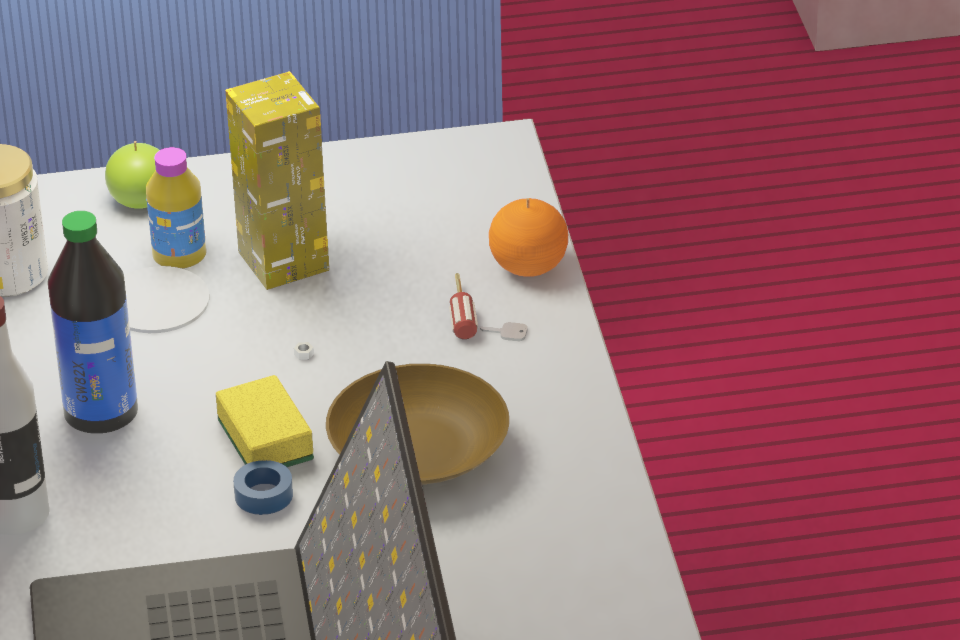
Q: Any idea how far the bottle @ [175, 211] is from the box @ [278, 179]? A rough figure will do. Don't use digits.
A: twelve centimetres
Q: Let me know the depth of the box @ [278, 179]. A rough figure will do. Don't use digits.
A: three hundred thirteen centimetres
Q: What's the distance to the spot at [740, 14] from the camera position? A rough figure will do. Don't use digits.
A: four hundred seventy centimetres
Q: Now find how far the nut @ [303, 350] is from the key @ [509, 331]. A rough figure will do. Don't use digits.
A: nineteen centimetres
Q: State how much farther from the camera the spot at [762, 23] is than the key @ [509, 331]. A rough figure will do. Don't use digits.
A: one hundred fifty-five centimetres
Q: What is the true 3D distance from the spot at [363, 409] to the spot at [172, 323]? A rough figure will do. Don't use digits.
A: forty centimetres
